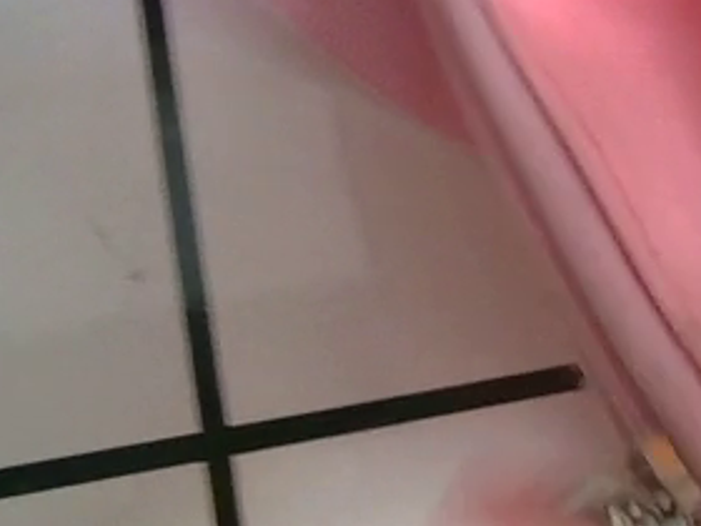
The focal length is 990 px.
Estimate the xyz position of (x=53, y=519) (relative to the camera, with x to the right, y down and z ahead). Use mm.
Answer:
(-38, 33, 134)

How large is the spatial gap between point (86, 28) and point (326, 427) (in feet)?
0.215

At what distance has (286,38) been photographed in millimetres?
146

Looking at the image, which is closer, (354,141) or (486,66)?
(486,66)

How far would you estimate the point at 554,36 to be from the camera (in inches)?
4.47

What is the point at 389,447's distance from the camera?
0.459ft

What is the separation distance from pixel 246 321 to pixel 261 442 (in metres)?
0.017

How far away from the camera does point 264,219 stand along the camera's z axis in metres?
0.142

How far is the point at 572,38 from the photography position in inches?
4.47

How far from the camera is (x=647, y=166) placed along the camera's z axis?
0.365ft

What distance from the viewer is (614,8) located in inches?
4.44

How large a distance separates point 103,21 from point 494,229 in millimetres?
63

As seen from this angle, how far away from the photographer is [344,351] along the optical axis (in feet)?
0.463

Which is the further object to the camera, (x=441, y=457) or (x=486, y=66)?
(x=441, y=457)

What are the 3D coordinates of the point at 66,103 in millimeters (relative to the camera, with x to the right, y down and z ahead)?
(-39, -22, 142)

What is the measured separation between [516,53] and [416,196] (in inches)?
1.44

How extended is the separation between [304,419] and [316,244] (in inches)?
0.97

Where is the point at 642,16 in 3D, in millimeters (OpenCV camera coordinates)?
(34, -29, 112)

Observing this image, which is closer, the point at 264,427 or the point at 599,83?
the point at 599,83

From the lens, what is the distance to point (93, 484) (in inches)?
5.33
